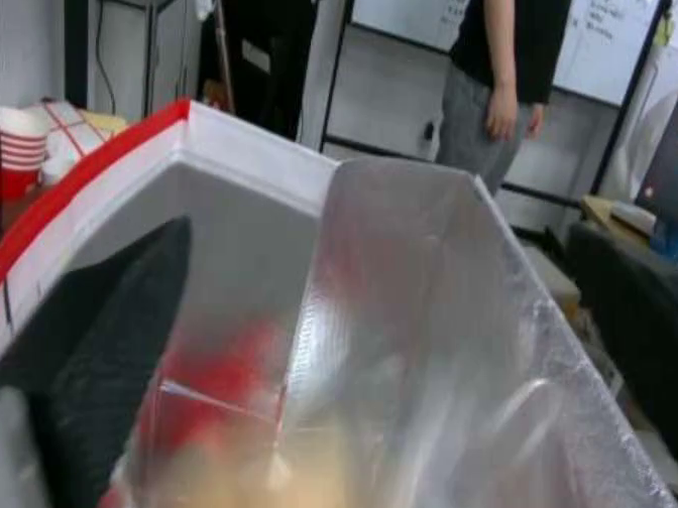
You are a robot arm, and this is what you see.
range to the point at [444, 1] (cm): 238.5
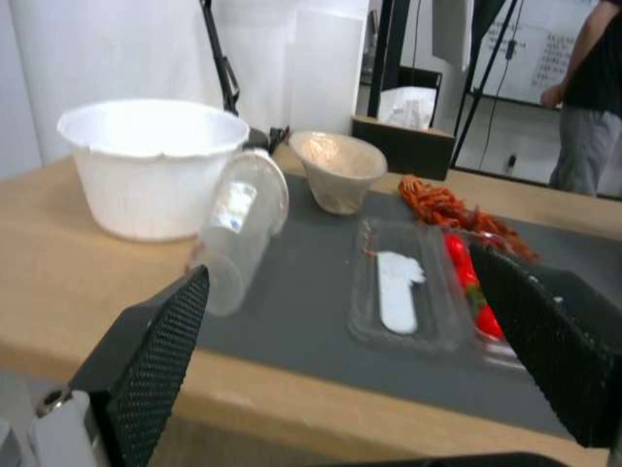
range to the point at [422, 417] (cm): 24.5
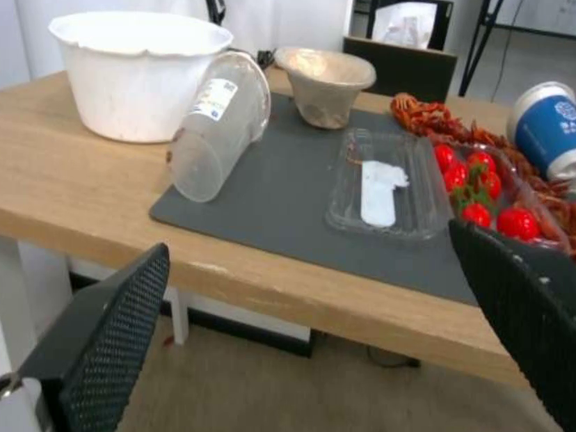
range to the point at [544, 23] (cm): 235.1
